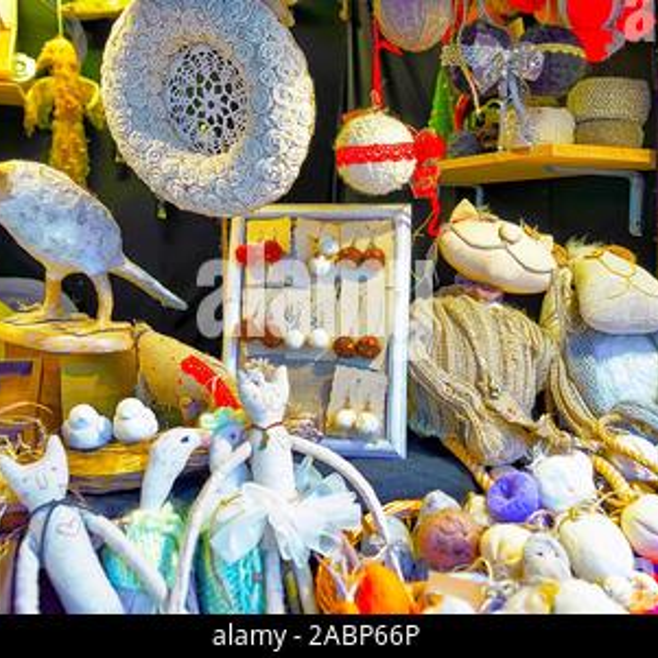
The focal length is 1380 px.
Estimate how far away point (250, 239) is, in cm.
197.5
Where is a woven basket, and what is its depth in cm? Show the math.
Position in the image: (611, 99)
Edges: (567, 99), (650, 99)
Size in pixels = 650 - 567 = 83 px
Physical size ≈ 12.5 cm
Distance = focal length × physical size / size in pixels = 1380 × 12.5 / 83 = 207.8 cm
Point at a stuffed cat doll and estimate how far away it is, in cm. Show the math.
Position in the image: (68, 543)
Edges: (5, 457), (110, 613)
Size in pixels = √((110 - 5)² + (613 - 457)²) = 188 px
Physical size ≈ 19.7 cm
Distance = focal length × physical size / size in pixels = 1380 × 19.7 / 188 = 144.6 cm
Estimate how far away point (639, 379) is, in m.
1.931
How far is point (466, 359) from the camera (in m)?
1.920
